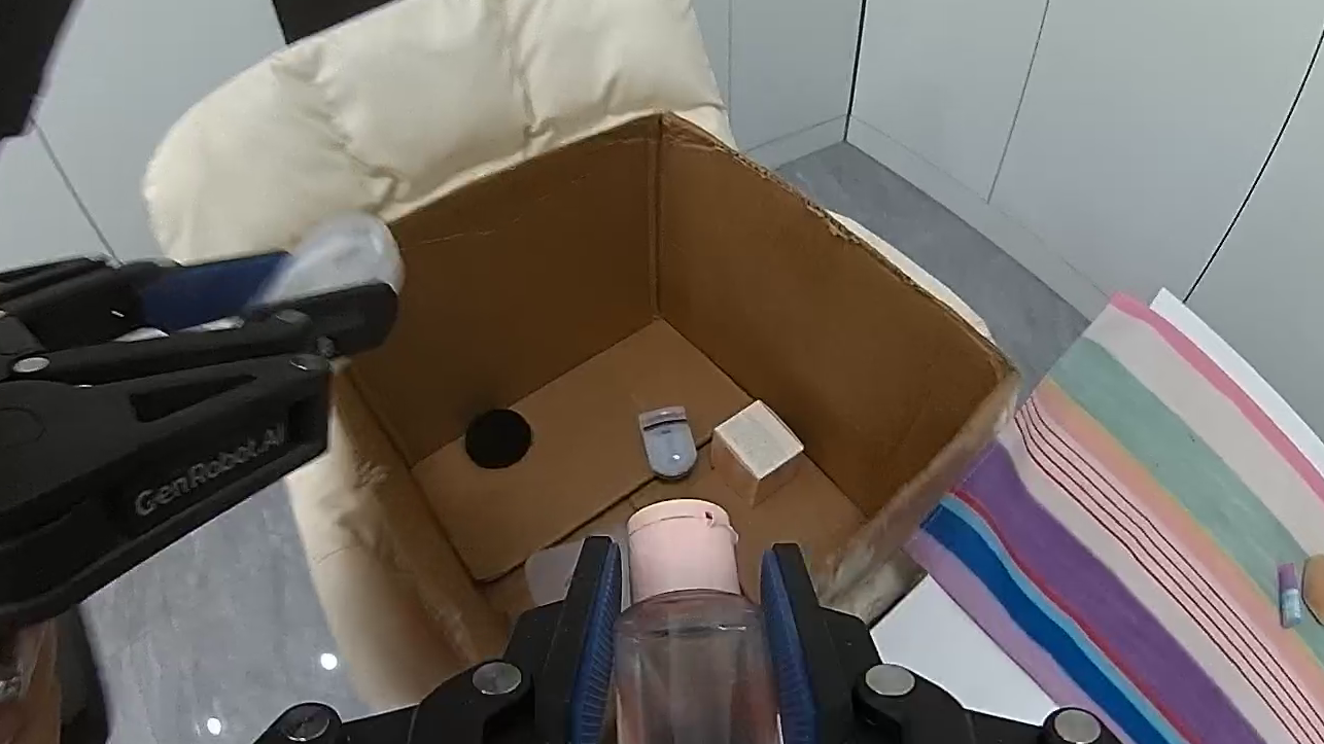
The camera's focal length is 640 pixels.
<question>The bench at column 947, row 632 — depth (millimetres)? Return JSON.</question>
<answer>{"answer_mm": 369}</answer>
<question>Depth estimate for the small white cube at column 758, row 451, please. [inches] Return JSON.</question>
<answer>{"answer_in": 17.2}</answer>
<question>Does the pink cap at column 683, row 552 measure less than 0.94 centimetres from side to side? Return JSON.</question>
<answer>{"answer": false}</answer>
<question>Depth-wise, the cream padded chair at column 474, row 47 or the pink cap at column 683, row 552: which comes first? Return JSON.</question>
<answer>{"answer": "pink cap"}</answer>
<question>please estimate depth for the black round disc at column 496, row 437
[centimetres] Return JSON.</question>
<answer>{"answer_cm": 49.3}</answer>
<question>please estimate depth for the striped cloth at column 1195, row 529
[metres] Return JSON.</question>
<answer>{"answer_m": 0.391}</answer>
